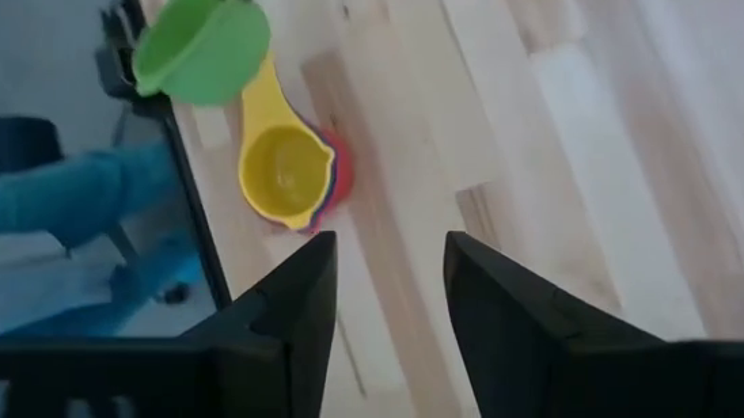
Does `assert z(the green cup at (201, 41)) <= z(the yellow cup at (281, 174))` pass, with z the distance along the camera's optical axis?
Yes.
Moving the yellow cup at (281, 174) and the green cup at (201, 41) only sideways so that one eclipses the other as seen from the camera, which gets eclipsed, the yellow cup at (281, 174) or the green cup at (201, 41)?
The yellow cup.
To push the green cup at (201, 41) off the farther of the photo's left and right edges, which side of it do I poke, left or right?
Left.
